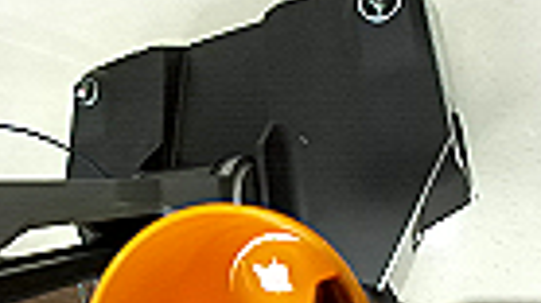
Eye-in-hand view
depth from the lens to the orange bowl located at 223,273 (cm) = 16.8
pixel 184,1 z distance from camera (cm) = 88.5
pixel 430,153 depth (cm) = 38.8
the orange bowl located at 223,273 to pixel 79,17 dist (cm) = 112.3
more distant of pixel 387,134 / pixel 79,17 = pixel 79,17
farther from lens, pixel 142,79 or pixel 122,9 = pixel 122,9
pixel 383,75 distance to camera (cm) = 43.0
